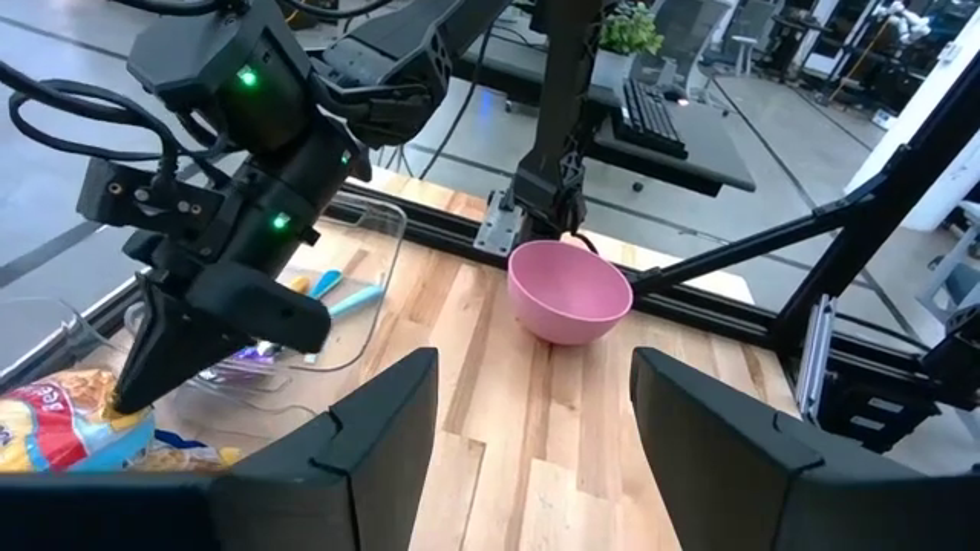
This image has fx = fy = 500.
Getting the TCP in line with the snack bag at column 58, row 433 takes 254 mm to the left and 119 mm down.
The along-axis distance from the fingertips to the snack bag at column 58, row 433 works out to 131 mm.
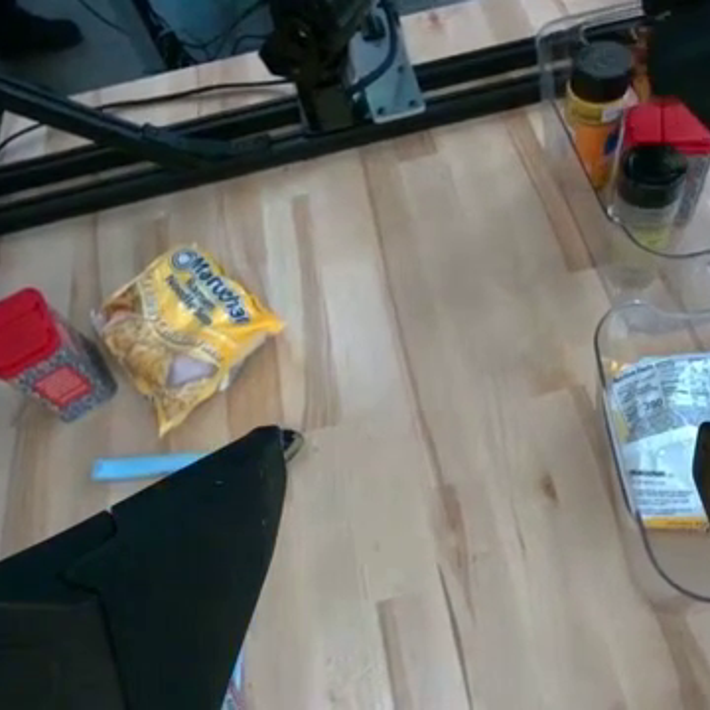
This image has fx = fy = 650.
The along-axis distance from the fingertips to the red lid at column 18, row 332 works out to 318 mm.
